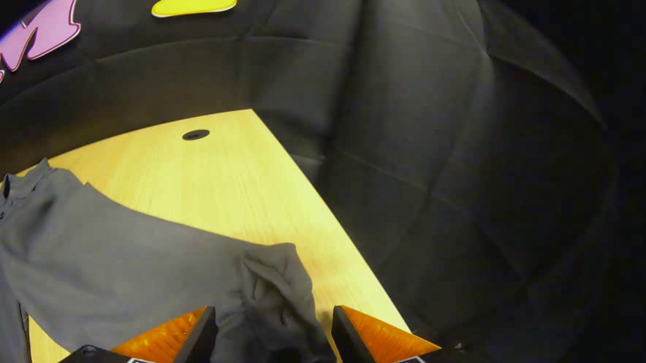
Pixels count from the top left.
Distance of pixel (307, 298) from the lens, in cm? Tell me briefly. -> Pixel (307, 298) has a depth from the camera of 14.0 cm.
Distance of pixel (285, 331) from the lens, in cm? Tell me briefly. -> Pixel (285, 331) has a depth from the camera of 11.5 cm.
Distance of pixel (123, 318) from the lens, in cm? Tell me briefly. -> Pixel (123, 318) has a depth from the camera of 9.1 cm.
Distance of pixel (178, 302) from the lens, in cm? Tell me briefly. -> Pixel (178, 302) has a depth from the camera of 11.9 cm.
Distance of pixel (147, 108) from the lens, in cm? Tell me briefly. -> Pixel (147, 108) has a depth from the camera of 38.4 cm.
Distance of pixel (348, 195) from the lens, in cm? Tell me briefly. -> Pixel (348, 195) has a depth from the camera of 54.7 cm.
